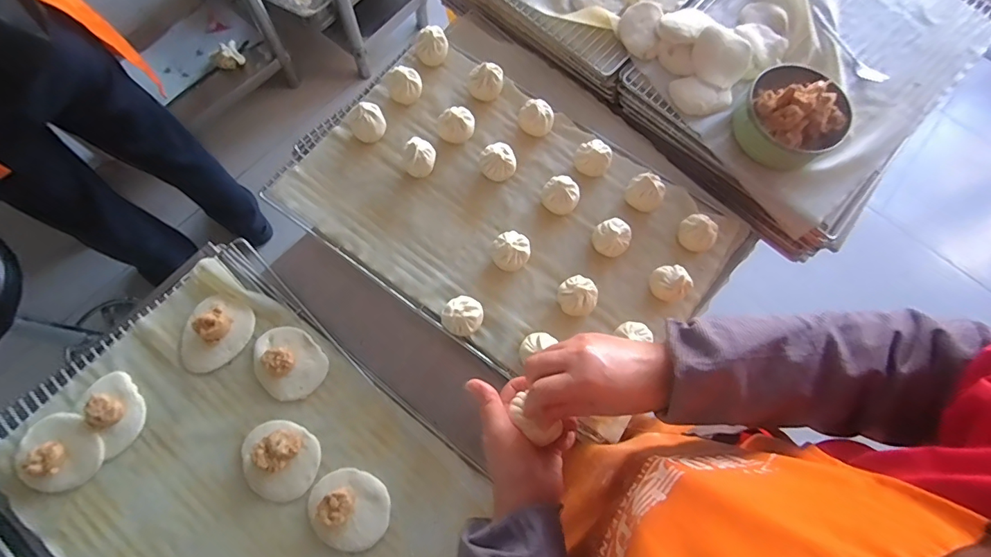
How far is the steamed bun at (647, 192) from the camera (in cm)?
66.1
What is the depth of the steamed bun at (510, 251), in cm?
63.0
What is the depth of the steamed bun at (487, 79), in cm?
70.8
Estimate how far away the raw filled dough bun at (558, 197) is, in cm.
65.7
